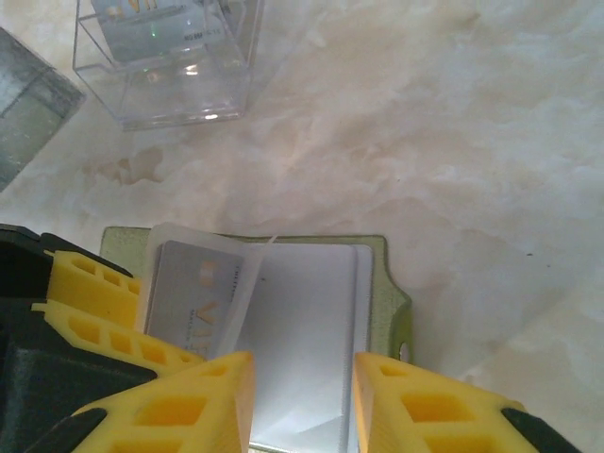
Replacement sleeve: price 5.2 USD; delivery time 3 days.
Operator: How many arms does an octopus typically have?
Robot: An octopus typically has eight arms.
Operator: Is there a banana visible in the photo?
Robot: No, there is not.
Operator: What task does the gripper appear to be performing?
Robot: It appears to be handling grey cards at a green holder.
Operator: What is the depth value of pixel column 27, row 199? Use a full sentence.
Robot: The distance between the lens and pixel column 27, row 199 is 0.292 m.
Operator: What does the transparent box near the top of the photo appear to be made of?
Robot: Clear plastic.
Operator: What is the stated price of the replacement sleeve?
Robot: 5.2 USD.
